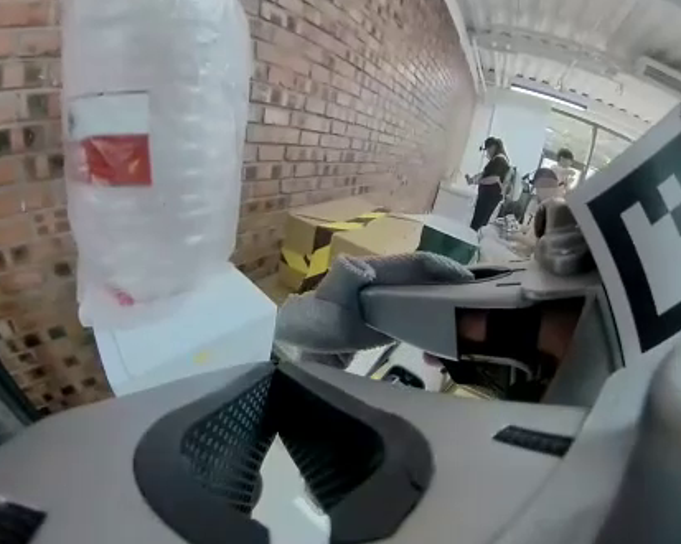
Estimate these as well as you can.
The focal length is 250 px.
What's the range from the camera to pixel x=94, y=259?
The depth is 216 mm.
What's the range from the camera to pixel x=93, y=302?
The depth is 242 mm.
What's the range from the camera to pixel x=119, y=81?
The depth is 130 mm.
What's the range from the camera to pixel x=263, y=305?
The depth is 439 mm.
